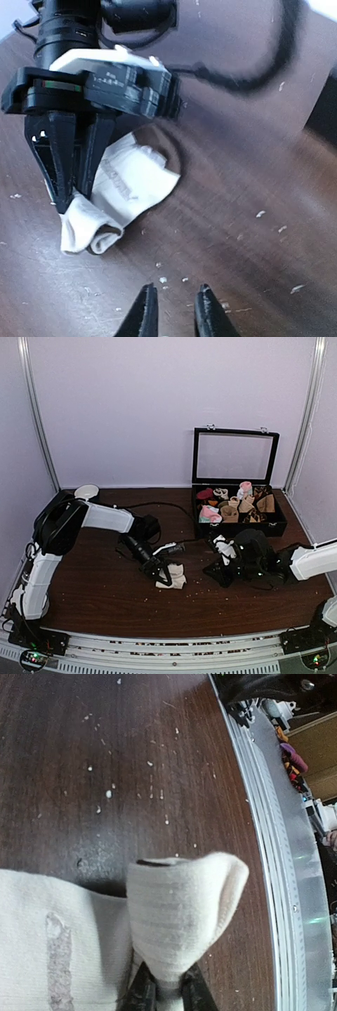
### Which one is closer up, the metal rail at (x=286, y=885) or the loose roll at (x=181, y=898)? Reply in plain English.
The closer one is the loose roll.

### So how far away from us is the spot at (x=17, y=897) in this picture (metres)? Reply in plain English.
Somewhere near 0.068 m.

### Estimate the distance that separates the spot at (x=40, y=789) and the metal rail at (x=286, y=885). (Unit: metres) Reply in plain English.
That's roughly 0.294 m.

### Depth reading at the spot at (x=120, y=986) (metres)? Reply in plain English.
Looks like 0.085 m.

